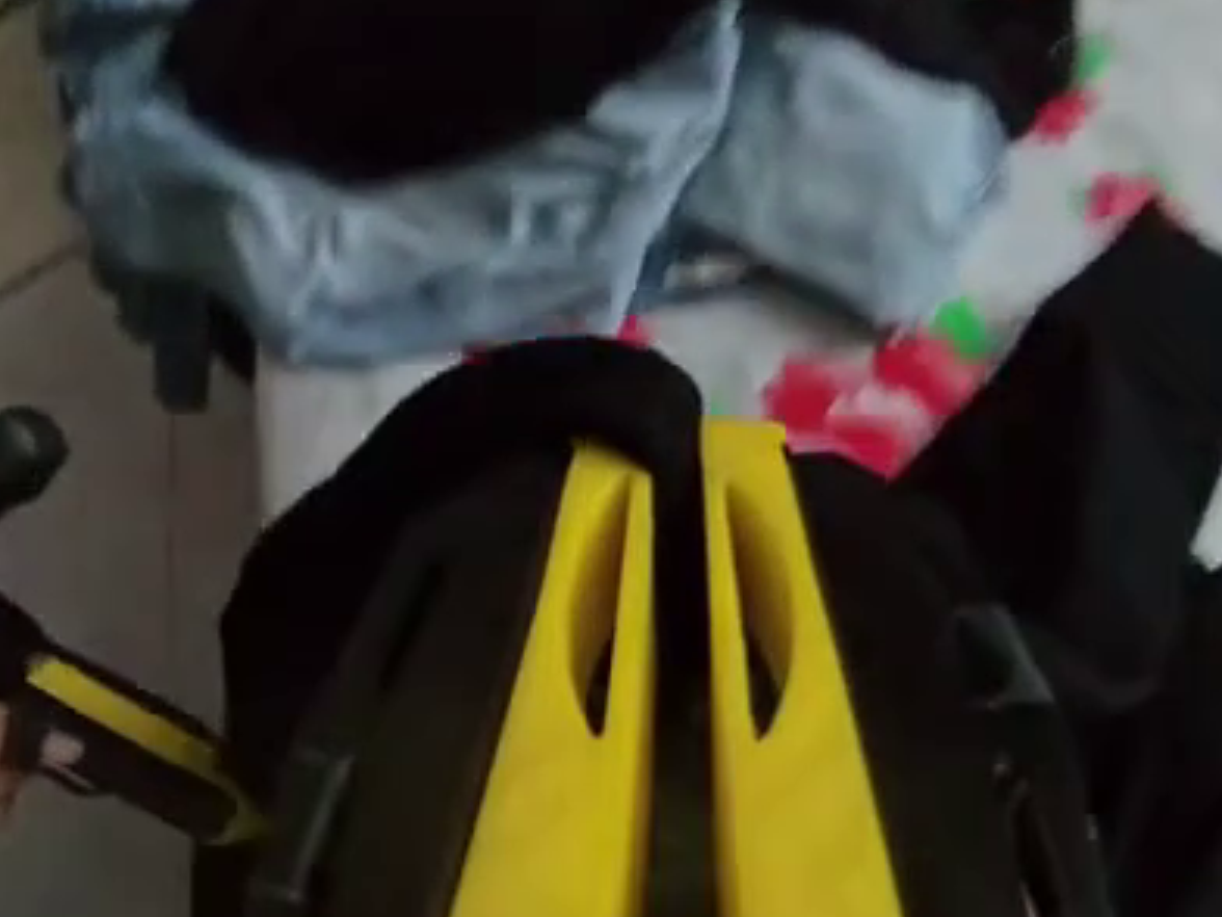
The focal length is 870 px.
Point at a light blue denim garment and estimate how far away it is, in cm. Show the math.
Location: (849, 169)
Edges: (727, 127), (973, 226)
Size in the image = sqrt((973 - 727)**2 + (226 - 127)**2) = 265 px
True size ~ 19.1 cm
Distance from the camera = focal length * true size / size in the image = 870 * 19.1 / 265 = 62.7 cm
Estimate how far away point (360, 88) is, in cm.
64.1
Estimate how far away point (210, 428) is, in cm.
184.0
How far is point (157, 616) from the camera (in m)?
1.646
